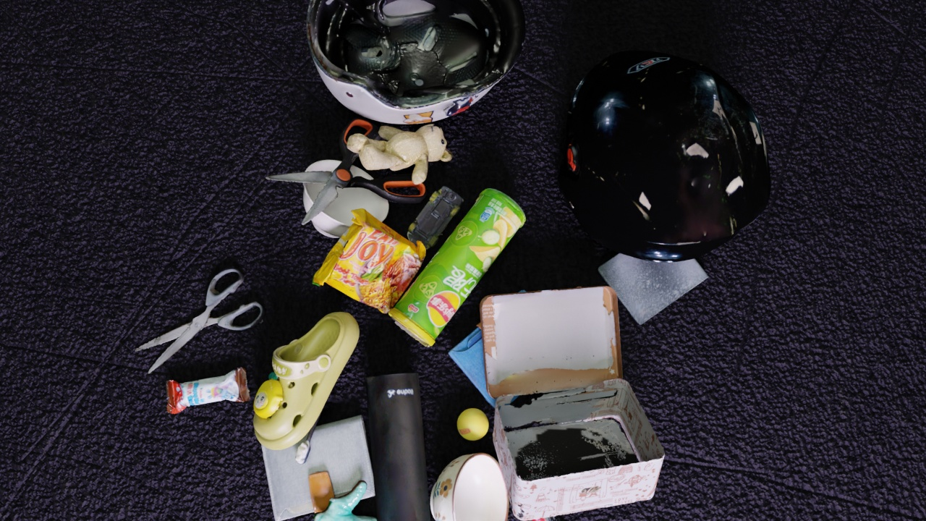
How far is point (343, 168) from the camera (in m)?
0.856
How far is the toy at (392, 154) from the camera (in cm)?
87.3
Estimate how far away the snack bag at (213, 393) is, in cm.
85.2
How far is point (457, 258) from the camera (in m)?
0.834
